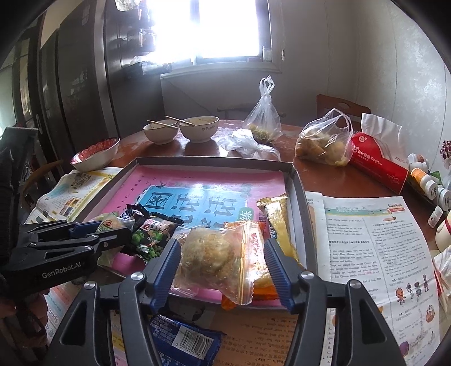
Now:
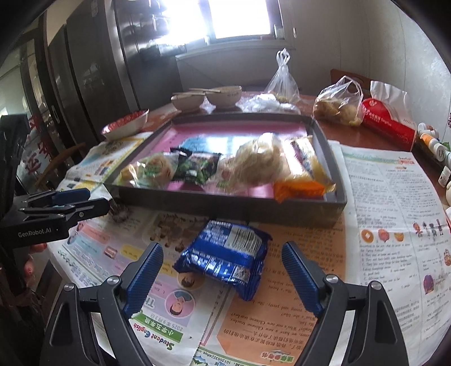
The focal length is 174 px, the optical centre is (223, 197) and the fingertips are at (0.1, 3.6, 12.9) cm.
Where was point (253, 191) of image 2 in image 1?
[202, 291]
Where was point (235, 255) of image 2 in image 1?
[184, 355]
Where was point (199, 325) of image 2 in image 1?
out of view
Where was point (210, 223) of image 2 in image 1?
[158, 317]
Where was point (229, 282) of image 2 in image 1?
out of view
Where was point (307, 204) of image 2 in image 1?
[262, 309]
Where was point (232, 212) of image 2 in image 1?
[184, 300]
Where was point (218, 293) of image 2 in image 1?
out of view
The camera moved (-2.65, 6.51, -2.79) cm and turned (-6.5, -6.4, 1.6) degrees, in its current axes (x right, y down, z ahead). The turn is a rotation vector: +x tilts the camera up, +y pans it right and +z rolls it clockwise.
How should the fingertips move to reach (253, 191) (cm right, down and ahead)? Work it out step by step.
In image 1: (202, 291)
Lens distortion: too large to triangulate
Depth by eye ≈ 15.9 cm
Right of the camera = (x - centre x) · depth / focal length = (253 - 223) · 15.9 / 174 = 2.7 cm
Down from the camera = (y - centre y) · depth / focal length = (191 - 197) · 15.9 / 174 = -0.5 cm
Offset = (right, down, depth) - fingertips = (2.7, -0.5, 15.9) - (0.1, 3.6, 12.9) = (2.6, -4.1, 3.0) cm
If I closed now, would that point be between the fingertips? no
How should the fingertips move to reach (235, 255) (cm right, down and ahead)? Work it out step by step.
In image 1: (184, 355)
Lens distortion: too large to triangulate
Depth by eye ≈ 13.1 cm
Right of the camera ≈ 1.0 cm
Down from the camera ≈ 4.6 cm
Offset = (right, down, depth) - fingertips = (1.0, 4.6, 13.1) - (0.1, 3.6, 12.9) = (0.9, 1.0, 0.2) cm
If I closed now, would that point be between the fingertips? yes
